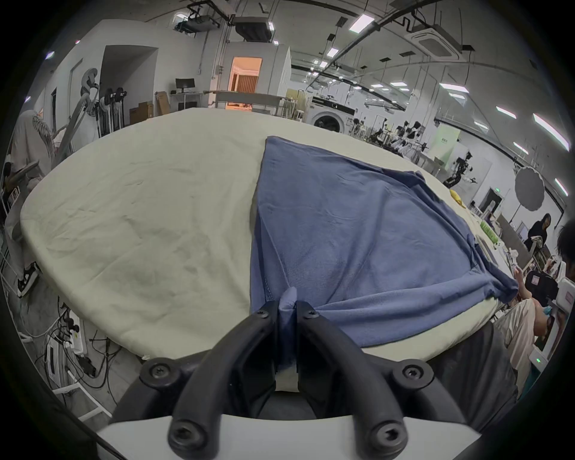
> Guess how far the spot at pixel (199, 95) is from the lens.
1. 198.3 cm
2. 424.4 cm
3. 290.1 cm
2. 424.4 cm
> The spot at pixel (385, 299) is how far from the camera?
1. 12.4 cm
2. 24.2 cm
1. 12.4 cm
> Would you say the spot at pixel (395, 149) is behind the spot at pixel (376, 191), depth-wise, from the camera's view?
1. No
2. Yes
2. Yes
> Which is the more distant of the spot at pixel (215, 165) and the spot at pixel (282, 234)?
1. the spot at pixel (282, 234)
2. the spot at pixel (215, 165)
2. the spot at pixel (215, 165)
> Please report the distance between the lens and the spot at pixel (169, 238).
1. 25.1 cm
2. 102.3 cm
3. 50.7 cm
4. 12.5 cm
4. 12.5 cm
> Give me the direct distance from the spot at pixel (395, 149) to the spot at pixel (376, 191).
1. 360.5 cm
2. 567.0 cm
2. 567.0 cm
